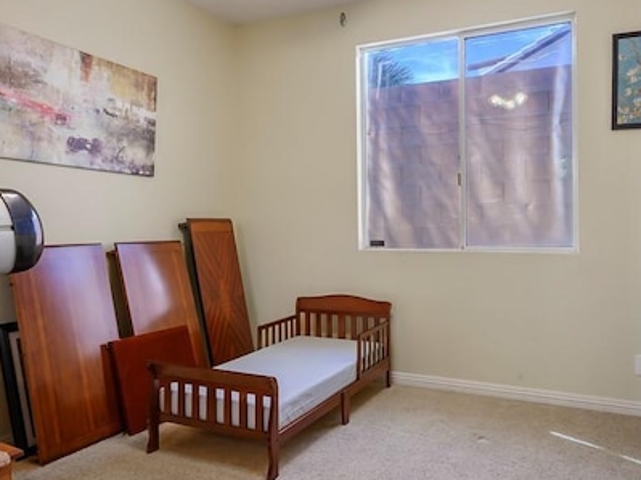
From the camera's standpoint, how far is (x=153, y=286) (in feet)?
10.6

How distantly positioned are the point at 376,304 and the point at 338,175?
99cm

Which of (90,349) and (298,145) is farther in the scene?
(298,145)

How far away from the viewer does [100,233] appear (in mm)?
3109

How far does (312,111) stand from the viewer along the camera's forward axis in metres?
3.69

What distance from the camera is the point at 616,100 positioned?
263 cm

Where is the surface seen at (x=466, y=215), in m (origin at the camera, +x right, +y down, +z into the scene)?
(1.01, -0.17, 3.20)

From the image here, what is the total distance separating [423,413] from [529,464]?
2.52ft

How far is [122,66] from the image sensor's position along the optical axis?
3174 millimetres

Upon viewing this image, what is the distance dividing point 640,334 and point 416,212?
1.58m

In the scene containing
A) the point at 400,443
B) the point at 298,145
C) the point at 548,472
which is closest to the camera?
the point at 548,472

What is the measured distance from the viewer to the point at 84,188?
9.90ft

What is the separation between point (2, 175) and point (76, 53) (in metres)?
0.82

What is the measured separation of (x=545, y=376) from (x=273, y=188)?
239cm

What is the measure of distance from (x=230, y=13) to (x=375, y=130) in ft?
4.83

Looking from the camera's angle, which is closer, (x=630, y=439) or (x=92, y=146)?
(x=630, y=439)

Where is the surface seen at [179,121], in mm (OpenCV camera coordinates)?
(-1000, -865, 3600)

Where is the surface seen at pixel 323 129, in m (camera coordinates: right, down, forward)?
(0.04, -0.84, 3.65)

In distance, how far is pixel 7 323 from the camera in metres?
2.68

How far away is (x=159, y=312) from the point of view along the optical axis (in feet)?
10.6

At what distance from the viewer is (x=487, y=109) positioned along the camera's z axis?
3.11 meters

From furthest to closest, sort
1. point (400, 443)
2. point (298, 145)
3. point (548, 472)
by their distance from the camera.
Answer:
point (298, 145), point (400, 443), point (548, 472)

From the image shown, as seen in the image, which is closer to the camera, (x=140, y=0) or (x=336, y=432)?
(x=336, y=432)
